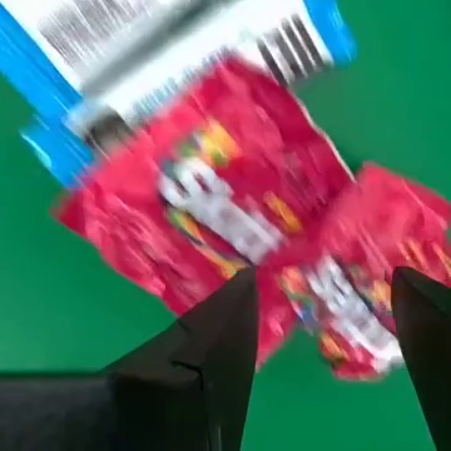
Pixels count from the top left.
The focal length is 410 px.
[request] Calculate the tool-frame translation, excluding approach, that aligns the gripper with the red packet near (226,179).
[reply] 2.7 cm to the left, then 2.7 cm up
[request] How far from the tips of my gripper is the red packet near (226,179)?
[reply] approximately 4.1 cm
